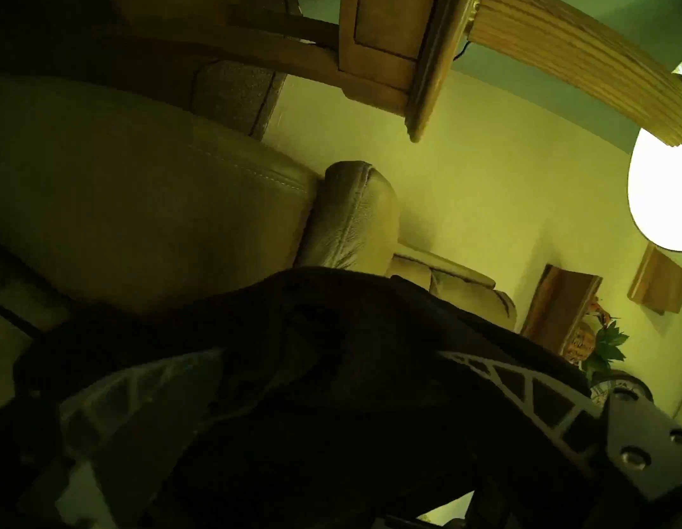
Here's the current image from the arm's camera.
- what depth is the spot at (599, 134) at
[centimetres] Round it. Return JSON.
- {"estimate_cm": 114}
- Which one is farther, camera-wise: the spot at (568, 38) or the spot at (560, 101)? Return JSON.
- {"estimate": "spot at (560, 101)"}
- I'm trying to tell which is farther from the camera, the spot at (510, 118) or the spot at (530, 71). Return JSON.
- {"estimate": "spot at (510, 118)"}
